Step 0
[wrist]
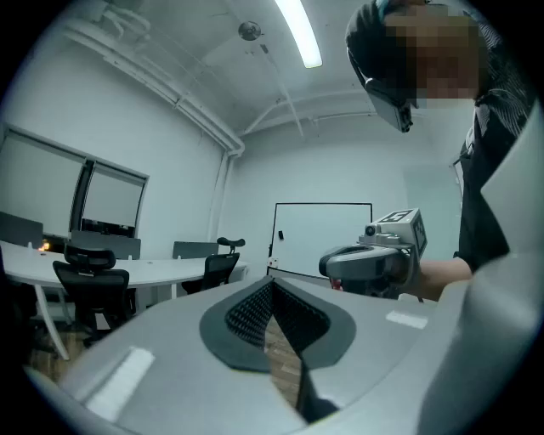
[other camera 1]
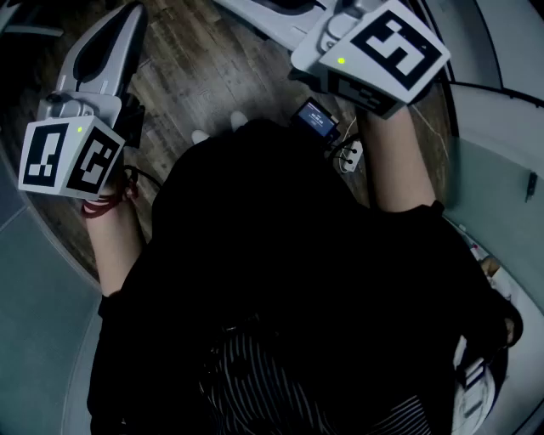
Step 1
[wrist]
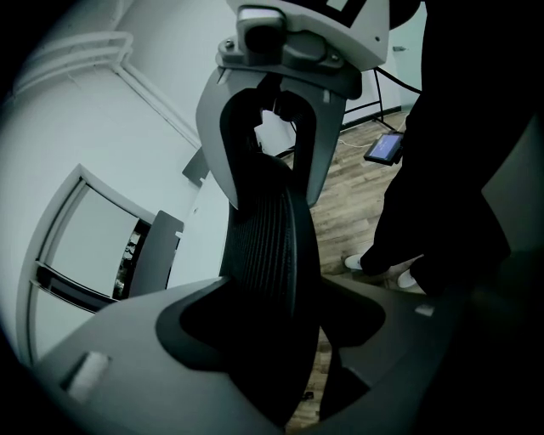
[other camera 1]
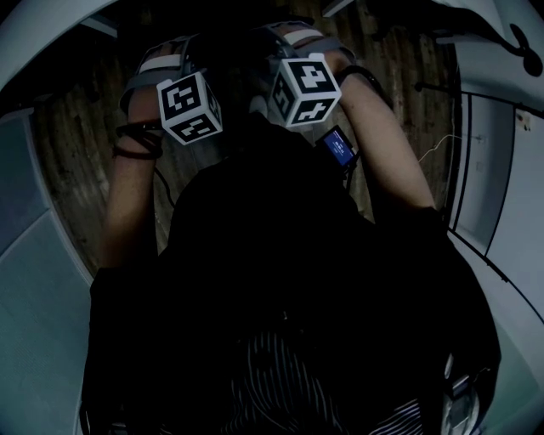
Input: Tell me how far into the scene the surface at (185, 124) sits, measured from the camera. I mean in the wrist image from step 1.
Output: About 1.31 meters
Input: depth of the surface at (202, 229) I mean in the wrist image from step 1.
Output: About 0.80 meters
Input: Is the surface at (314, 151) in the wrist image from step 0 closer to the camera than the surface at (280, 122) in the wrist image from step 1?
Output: Nope
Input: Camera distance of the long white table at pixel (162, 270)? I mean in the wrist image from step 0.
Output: About 1.04 meters
